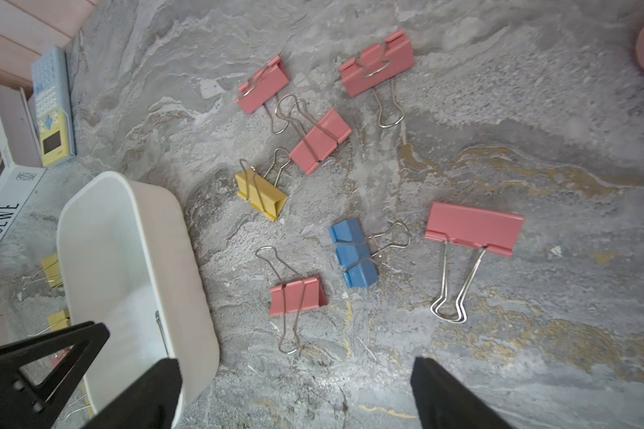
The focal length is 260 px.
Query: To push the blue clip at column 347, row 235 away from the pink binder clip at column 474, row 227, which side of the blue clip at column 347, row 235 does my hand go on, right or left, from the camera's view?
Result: right
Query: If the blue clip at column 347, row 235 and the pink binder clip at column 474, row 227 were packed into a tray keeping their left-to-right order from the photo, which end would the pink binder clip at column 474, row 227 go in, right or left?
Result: right
